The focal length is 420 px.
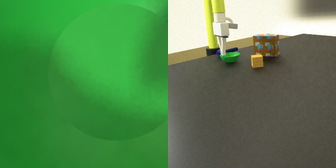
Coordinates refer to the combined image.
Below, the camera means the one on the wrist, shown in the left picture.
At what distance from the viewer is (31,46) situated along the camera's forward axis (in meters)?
0.13

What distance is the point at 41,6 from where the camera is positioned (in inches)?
5.01

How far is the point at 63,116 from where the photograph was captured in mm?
144

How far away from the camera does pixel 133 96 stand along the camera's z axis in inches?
5.63

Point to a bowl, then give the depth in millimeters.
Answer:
(127, 73), 141 millimeters

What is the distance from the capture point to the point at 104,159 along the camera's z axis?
143 millimetres
